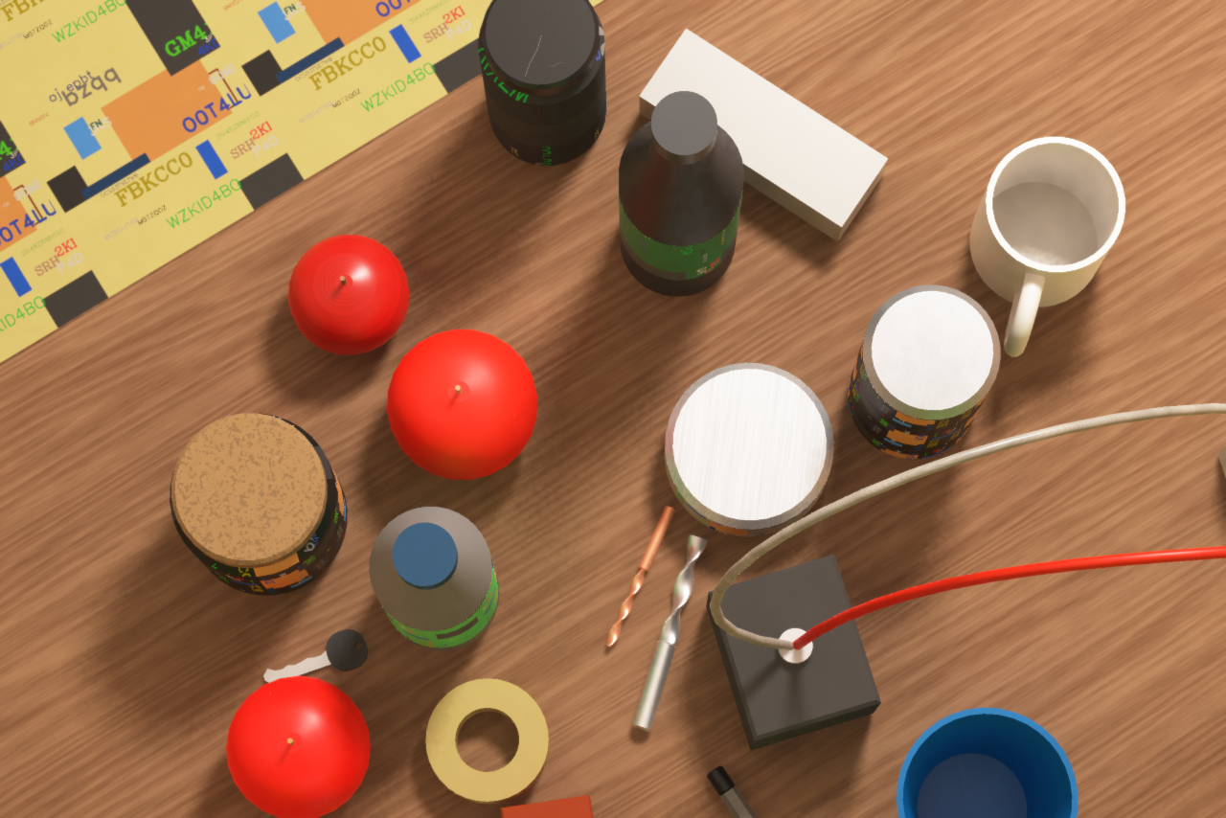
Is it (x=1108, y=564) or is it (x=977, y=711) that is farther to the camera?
(x=977, y=711)

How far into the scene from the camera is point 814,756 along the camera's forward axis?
170.4 centimetres

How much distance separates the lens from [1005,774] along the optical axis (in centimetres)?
169.8

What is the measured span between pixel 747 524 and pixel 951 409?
0.446 ft

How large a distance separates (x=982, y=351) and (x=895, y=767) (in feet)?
0.747

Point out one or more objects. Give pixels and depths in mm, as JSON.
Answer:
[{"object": "jar", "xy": [544, 78], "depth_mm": 1619}, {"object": "can", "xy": [922, 371], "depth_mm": 1615}]

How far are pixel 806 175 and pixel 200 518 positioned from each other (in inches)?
14.02

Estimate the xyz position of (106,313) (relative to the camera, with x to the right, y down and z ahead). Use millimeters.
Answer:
(-261, -49, 1747)

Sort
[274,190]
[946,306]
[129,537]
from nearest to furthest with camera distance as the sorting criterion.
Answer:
[946,306]
[129,537]
[274,190]

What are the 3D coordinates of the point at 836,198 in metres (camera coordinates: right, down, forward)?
(0.114, -0.107, 1.722)

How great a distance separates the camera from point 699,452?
5.567 ft

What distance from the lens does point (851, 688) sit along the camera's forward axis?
1.649 m

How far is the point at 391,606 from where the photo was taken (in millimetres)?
1613

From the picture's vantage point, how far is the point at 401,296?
1706 millimetres

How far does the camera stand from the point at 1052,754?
163.3cm

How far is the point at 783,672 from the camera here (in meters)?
1.650

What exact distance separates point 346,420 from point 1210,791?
0.476 meters

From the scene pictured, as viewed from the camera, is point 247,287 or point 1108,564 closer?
point 1108,564
